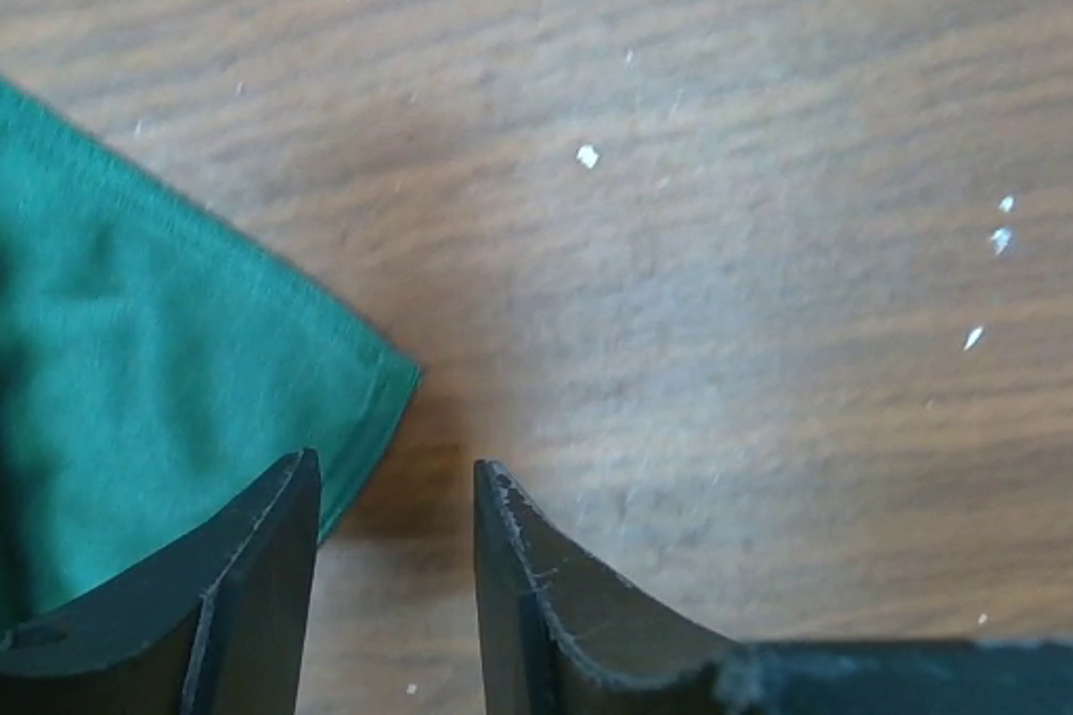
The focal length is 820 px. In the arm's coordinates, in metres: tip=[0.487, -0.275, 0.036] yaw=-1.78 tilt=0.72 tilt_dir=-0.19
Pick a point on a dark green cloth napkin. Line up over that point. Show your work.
Dark green cloth napkin: at (28, 363)
Going straight down, the gripper lands at: (398, 457)
Gap right in the image ≈ -0.073 m
Gap up in the image ≈ 0.019 m
Image right, in the arm's axes = (cos(yaw), sin(yaw)) = (cos(-1.78), sin(-1.78)) = (-0.208, -0.978)
Image up, in the arm's axes = (-sin(yaw), cos(yaw)) = (0.978, -0.208)
Move = gap right × image right + gap up × image up = -0.073 × (-0.208, -0.978) + 0.019 × (0.978, -0.208) = (0.034, 0.067) m
New position = tip + move = (0.487, -0.275) + (0.034, 0.067) = (0.521, -0.208) m
Distance to move = √(0.034² + 0.067²) = 0.075 m
Lined up already (within 0.02 m)? 0.075 ≥ 0.02, so no
